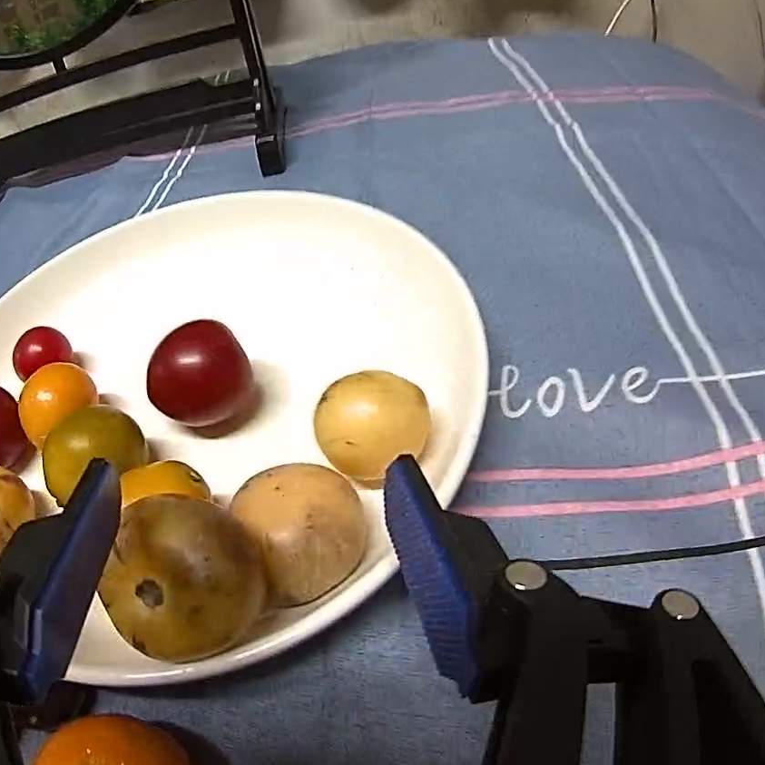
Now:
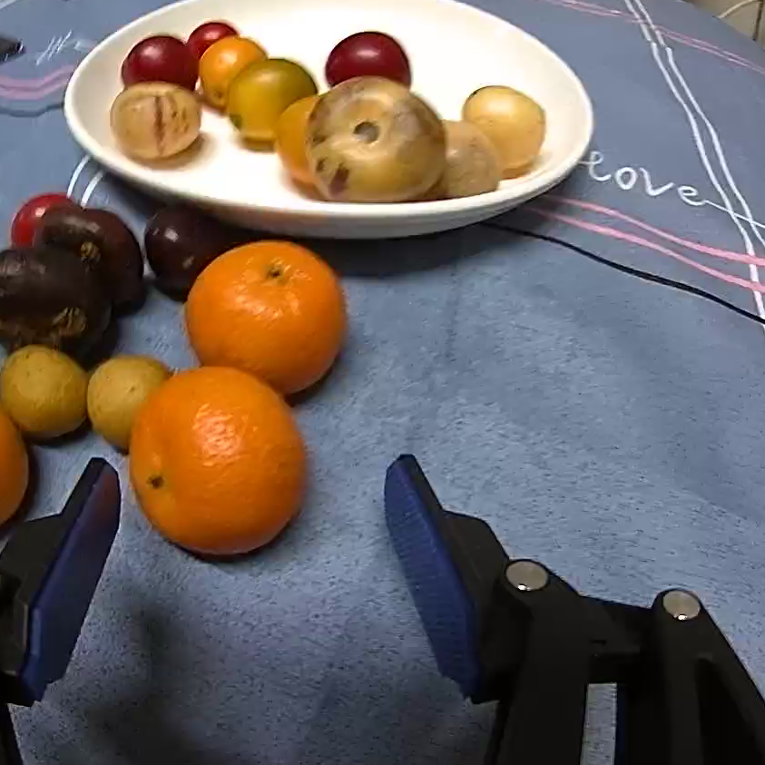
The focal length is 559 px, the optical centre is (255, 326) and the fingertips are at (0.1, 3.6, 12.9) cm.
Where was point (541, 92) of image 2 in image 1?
[424, 310]
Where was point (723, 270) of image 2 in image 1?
[692, 492]
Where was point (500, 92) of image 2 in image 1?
[355, 387]
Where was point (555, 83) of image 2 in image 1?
[440, 292]
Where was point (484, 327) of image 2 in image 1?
[368, 725]
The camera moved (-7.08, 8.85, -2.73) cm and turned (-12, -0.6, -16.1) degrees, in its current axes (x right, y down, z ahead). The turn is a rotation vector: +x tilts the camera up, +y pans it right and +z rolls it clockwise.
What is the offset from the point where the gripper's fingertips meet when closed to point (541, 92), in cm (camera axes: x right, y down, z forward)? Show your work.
Match in image 1: (424, 310)
Lens distortion: too large to triangulate
Estimated depth: about 24.1 cm
Right of the camera: about 14.6 cm
Down from the camera: about -12.0 cm
From the fingertips = (right, down, depth) - fingertips = (14.6, -12.0, 24.1) - (0.1, 3.6, 12.9) = (14.5, -15.6, 11.2) cm
Between the fingers? no
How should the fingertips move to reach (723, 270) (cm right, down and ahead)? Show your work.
Match in image 1: (692, 492)
Lens distortion: too large to triangulate
Estimated depth: about 17.7 cm
Right of the camera: about 20.2 cm
Down from the camera: about -2.4 cm
From the fingertips = (right, down, depth) - fingertips = (20.2, -2.4, 17.7) - (0.1, 3.6, 12.9) = (20.1, -6.0, 4.8) cm
Between the fingers? no
